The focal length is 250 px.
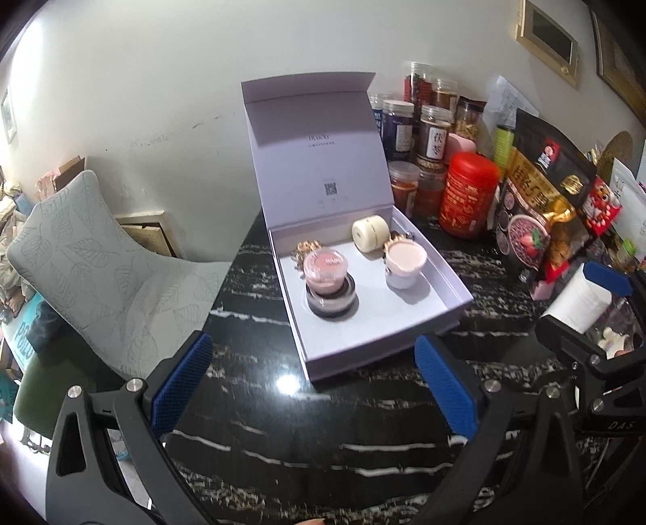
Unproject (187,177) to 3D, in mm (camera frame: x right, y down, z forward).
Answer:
(-386, -245, 651)

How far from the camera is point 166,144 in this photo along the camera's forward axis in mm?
577

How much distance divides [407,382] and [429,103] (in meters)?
0.503

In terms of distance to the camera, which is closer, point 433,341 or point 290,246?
point 433,341

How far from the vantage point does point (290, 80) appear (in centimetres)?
31.5

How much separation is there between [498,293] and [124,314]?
3.110 ft

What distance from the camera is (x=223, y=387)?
25.9cm

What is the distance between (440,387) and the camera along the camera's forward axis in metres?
0.080

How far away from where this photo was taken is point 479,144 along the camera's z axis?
1.395ft

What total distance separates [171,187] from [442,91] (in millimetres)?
795

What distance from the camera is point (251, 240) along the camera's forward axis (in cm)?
46.1

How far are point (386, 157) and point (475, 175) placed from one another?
6.77 inches

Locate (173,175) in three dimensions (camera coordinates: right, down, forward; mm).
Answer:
(-442, -260, 649)

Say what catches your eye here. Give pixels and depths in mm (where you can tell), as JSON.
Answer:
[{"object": "red canister", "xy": [466, 194], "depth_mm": 368}, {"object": "pink-topped cup", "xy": [405, 259], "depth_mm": 322}, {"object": "gold hair clip", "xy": [306, 247]}, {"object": "dark jar", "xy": [332, 306], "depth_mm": 311}, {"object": "white cup", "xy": [577, 301]}, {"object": "grey chair", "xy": [93, 259]}]

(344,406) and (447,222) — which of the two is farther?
(447,222)

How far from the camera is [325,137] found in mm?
375

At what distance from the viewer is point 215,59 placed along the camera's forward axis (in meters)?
0.406

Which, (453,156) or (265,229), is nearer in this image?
(453,156)
